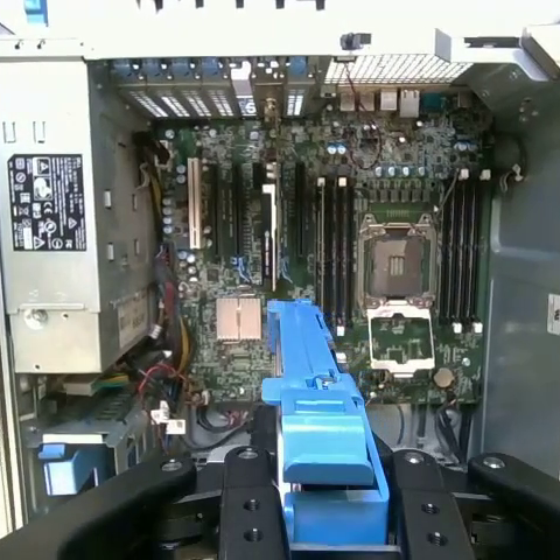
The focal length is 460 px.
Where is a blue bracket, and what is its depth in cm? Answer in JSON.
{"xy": [330, 449], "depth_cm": 9.9}
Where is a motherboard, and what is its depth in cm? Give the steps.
Location: (354, 210)
Edges: (174, 247), (487, 247)
Size in the image = 487 − 174 = 313 px
True size ≈ 30.7 cm
Distance = focal length × true size ÷ size in the image = 460 × 30.7 ÷ 313 = 45.1 cm
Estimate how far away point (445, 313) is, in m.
0.455
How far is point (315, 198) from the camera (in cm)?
44.0
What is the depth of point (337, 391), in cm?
12.5
